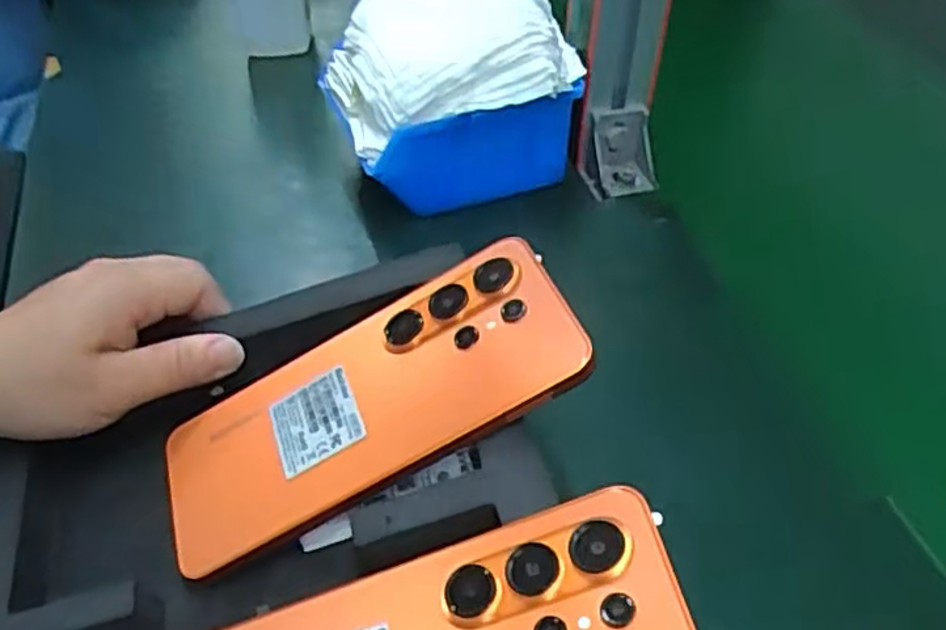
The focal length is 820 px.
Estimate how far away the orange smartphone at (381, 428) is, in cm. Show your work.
Opposite edges: (173, 527), (566, 300)
True span parallel to the image plane ≈ 17.2 cm
Span in the image = √((566 - 173)² + (527 - 300)²) = 454 px
Distance from the camera = focal length × true span / span in the image = 820 × 17.2 / 454 = 31.1 cm
